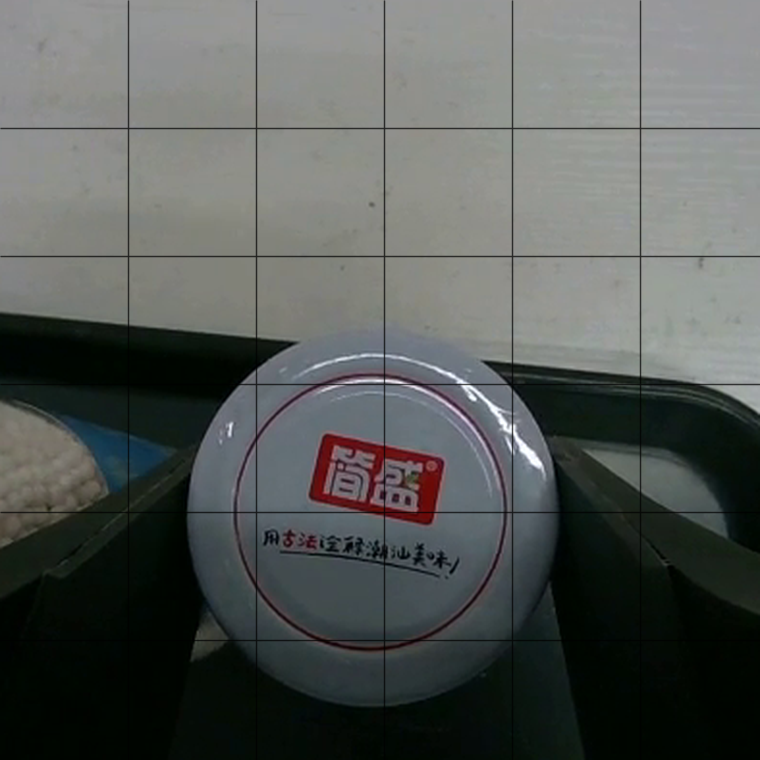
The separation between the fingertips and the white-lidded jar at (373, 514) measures 2.9cm.
